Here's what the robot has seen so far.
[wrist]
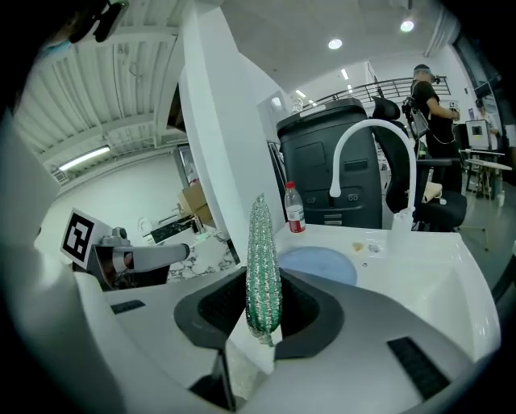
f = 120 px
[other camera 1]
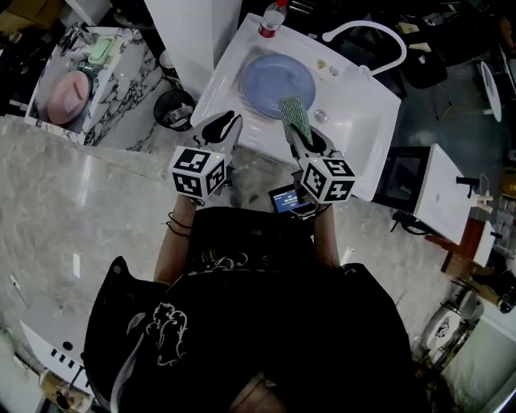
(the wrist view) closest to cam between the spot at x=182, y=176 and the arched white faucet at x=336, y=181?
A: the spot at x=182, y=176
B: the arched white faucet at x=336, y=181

B

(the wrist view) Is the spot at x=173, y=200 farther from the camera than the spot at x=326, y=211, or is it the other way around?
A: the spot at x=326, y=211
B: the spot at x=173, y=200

B

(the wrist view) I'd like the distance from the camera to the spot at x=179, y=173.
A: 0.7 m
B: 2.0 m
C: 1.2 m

B

